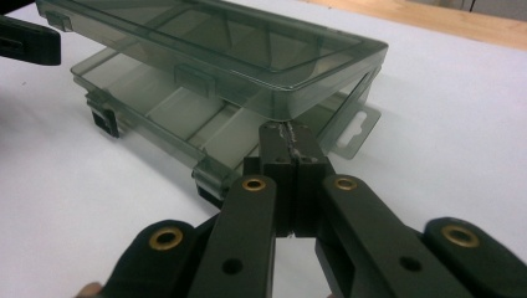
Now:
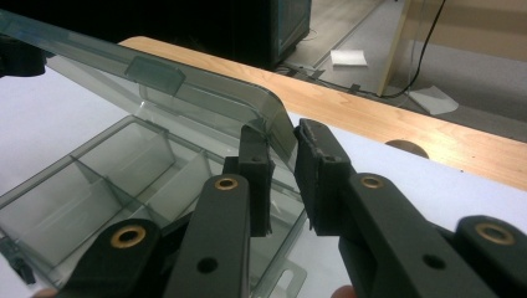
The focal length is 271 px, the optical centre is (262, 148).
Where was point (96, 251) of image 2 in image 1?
on the gripper
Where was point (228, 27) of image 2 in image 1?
out of view
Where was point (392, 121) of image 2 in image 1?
[456, 21]
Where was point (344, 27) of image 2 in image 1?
out of view
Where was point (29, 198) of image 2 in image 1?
[108, 62]
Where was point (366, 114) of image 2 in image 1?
[426, 16]
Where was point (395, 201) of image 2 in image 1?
on the gripper
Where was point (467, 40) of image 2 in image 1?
out of view
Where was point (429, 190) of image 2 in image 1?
[504, 69]
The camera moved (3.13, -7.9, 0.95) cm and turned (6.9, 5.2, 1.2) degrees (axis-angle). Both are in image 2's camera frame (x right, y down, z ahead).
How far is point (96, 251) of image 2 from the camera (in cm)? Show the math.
In image 1: it moves with the camera, so can't triangulate
Estimated depth ≈ 5.3 cm
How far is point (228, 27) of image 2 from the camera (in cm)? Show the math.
In image 1: out of view, so can't triangulate
Estimated depth ≈ 139.6 cm
